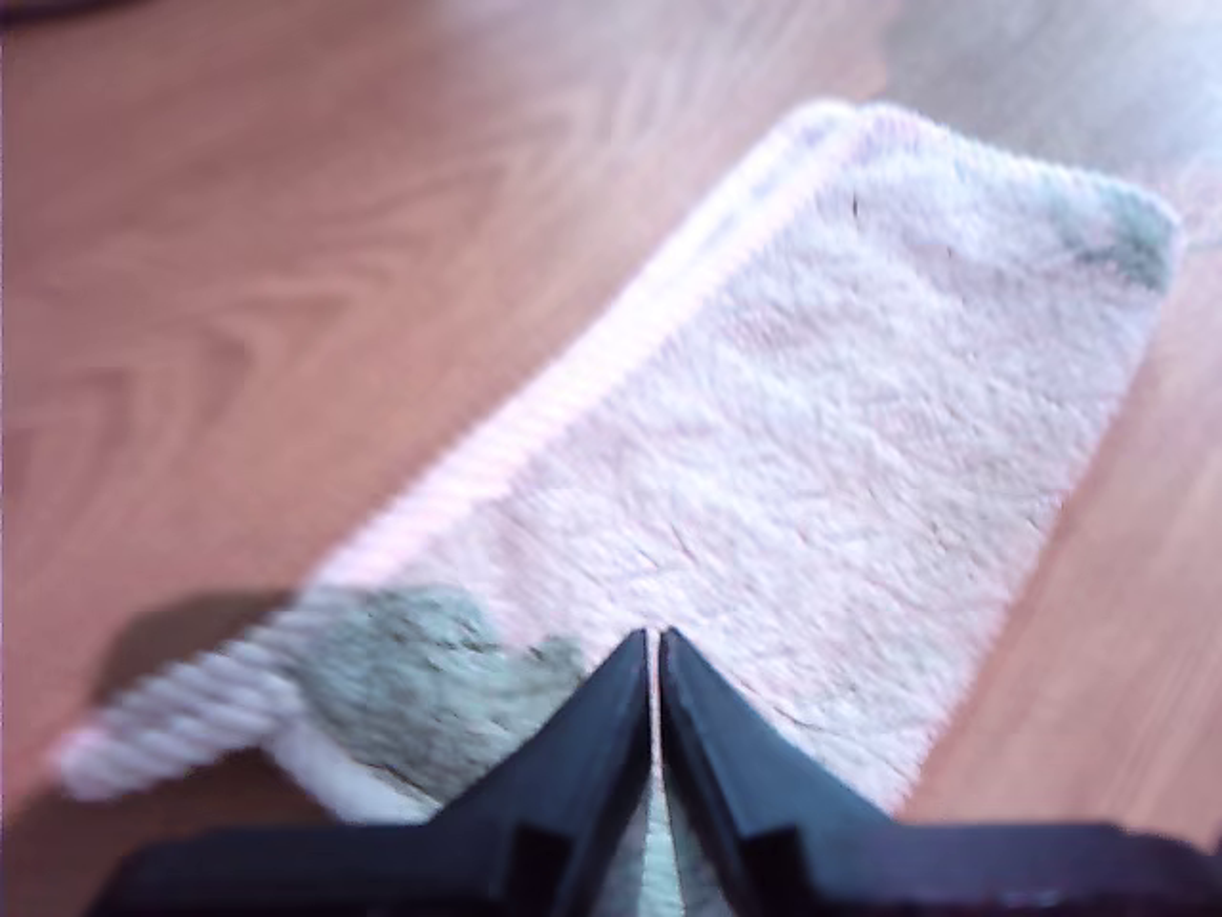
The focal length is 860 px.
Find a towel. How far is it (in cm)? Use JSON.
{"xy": [808, 453], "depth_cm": 24.8}
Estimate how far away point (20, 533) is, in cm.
20.5
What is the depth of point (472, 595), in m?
0.212
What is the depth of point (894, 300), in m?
0.284
